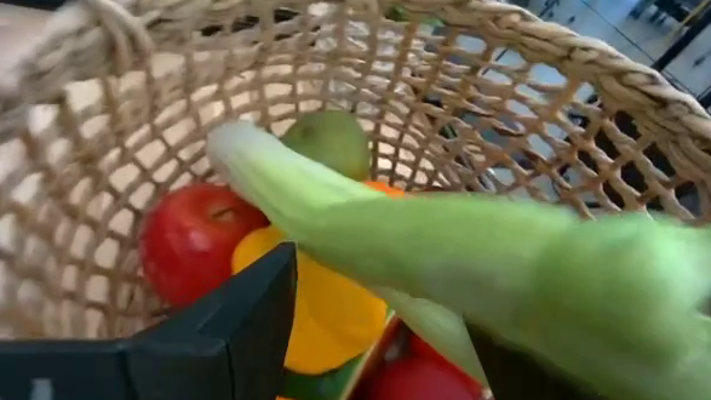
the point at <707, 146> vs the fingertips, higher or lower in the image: Higher.
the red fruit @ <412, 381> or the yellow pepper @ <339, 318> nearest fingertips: The yellow pepper.
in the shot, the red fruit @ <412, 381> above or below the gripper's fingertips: Below.
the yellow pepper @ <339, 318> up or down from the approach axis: Down.
